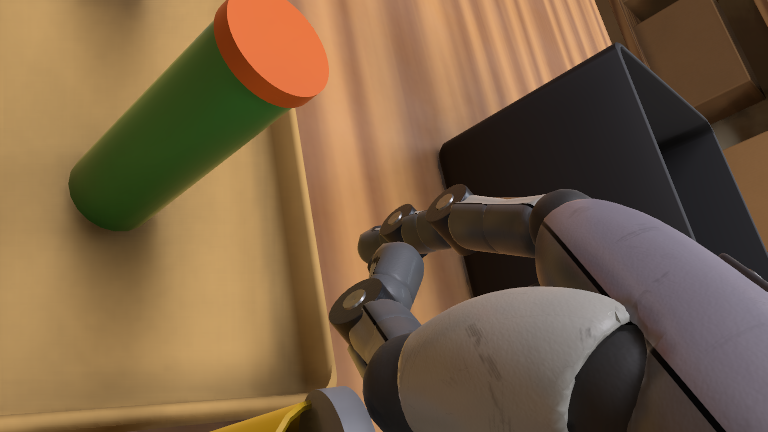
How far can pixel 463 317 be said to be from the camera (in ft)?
0.300

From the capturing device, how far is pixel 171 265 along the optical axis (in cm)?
19.1

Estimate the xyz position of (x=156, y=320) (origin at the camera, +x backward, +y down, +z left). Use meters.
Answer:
(-0.180, 0.031, 0.067)

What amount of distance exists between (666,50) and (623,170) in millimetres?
2823

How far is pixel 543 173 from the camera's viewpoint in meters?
0.296

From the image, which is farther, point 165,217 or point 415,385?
point 165,217

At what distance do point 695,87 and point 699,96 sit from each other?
46 mm

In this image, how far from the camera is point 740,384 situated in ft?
0.207

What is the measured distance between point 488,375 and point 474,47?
1.298ft

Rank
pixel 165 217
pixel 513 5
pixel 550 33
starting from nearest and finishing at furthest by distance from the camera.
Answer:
pixel 165 217, pixel 513 5, pixel 550 33

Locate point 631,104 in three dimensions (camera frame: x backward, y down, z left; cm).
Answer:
(-27.2, -4.9, -10.9)

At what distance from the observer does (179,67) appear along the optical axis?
0.141m

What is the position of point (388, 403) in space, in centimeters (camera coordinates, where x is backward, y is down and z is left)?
(-10.1, 3.1, -0.1)

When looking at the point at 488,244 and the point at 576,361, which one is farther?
the point at 488,244

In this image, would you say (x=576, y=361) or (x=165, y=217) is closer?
(x=576, y=361)

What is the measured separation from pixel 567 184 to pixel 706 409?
0.762ft

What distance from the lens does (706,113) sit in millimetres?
2711

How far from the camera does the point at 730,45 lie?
2565 millimetres

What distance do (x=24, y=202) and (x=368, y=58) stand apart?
207 mm

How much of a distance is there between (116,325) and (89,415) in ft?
0.113

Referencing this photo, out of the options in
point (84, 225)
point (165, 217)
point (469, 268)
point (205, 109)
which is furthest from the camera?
point (469, 268)

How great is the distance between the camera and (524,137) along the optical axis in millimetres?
307

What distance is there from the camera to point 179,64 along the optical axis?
0.142 metres
